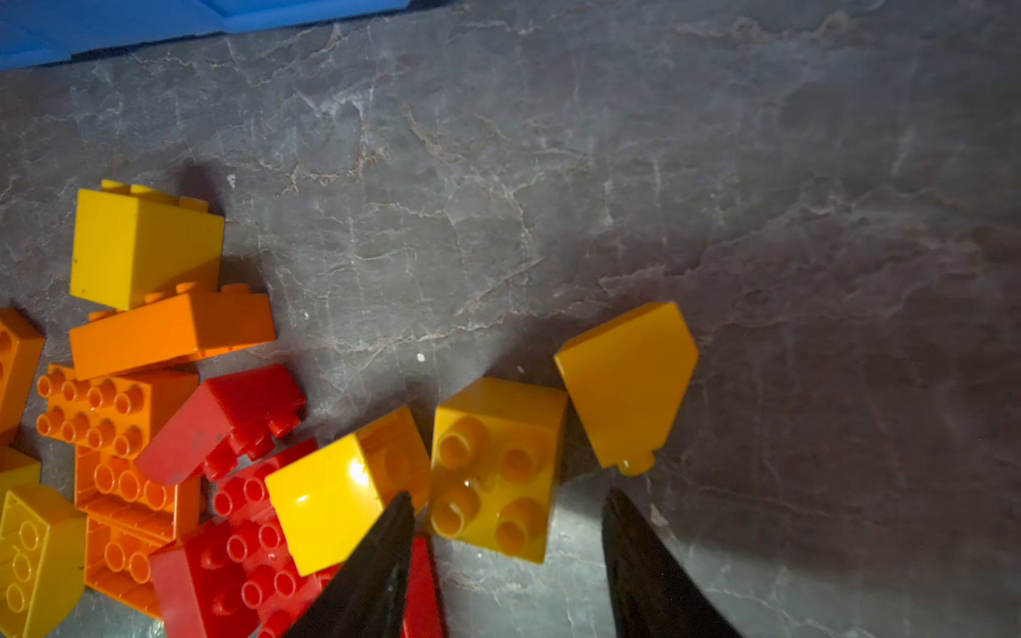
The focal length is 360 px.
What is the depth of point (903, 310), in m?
0.098
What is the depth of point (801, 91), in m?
0.103
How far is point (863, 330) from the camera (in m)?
0.101
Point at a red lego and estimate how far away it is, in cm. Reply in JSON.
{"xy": [242, 406], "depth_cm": 12.6}
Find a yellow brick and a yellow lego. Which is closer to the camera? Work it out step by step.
Yellow brick: pixel (498, 435), depth: about 8.8 cm
Yellow lego: pixel (147, 237), depth: about 13.3 cm
Compare the depths: 8.8 < 13.3
Answer: yellow brick
